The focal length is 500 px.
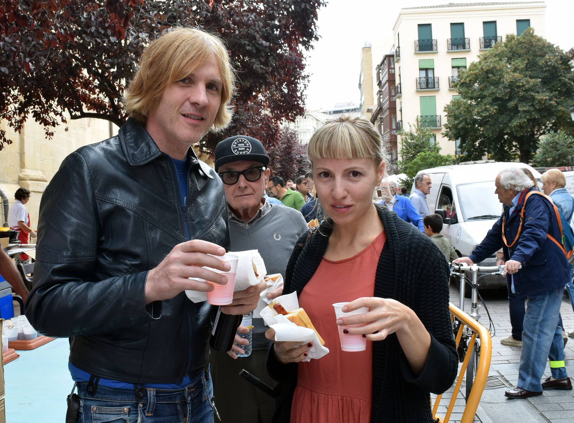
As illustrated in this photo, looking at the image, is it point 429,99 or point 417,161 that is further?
point 429,99

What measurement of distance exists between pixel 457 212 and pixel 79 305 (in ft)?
32.2

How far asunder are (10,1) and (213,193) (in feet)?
8.64

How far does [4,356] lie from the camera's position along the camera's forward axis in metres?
4.22

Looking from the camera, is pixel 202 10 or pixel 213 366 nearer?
pixel 213 366

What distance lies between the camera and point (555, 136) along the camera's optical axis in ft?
121

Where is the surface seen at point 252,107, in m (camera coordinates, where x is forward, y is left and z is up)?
(11.46, 0.80, 2.39)

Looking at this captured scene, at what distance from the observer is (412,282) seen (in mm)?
1860

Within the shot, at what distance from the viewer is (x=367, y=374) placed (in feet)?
6.24

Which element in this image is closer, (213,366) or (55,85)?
(213,366)

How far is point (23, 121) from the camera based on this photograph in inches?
379

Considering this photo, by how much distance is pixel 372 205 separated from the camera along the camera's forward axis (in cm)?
213

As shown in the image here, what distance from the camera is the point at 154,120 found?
6.30ft

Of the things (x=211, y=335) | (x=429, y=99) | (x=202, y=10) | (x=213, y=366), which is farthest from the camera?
(x=429, y=99)

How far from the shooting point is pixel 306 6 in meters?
7.75

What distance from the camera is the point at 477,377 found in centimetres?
218

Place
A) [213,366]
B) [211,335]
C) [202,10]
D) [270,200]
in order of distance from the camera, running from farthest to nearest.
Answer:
[202,10] → [270,200] → [213,366] → [211,335]

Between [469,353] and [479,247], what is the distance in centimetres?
315

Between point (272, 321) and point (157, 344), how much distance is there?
0.41 meters

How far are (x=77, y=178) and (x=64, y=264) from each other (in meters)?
0.29

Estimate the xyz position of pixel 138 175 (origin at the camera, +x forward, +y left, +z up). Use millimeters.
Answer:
(1774, 529, 129)

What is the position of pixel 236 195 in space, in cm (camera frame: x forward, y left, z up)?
(313, 32, 10)

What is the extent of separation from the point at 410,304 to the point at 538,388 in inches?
163
